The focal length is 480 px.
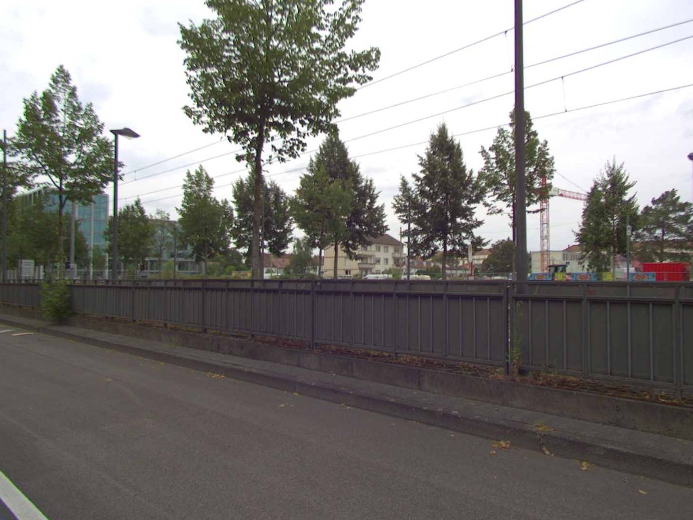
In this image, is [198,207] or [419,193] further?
[419,193]

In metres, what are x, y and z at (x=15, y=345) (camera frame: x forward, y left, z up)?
(10.12, 6.93, -1.74)

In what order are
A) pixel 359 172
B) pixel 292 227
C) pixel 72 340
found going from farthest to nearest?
1. pixel 292 227
2. pixel 359 172
3. pixel 72 340

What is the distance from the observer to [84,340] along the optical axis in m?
10.3

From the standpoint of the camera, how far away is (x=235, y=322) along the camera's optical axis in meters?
7.89

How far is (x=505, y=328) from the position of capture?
4.77 m

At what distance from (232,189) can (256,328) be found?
39400mm

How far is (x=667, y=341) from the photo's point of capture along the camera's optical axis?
3925 millimetres

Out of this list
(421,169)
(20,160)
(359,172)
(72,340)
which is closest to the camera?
(72,340)

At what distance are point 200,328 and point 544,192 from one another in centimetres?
1316

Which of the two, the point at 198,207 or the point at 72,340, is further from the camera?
the point at 198,207

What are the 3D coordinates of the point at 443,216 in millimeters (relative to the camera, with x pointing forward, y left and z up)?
(30801, -6245, 2711)

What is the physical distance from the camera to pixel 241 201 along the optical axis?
44.2m

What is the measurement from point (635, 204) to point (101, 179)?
80.2ft

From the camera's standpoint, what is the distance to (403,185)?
33238 mm

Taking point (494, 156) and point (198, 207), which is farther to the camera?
point (198, 207)

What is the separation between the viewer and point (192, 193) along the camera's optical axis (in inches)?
1170

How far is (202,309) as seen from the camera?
27.9ft

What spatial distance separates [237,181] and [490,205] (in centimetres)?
3088

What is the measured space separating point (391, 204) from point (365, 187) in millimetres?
6096

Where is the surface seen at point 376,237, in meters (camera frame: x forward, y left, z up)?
(38.45, -2.45, 1.75)

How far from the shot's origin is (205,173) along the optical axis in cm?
3013

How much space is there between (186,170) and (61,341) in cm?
2072
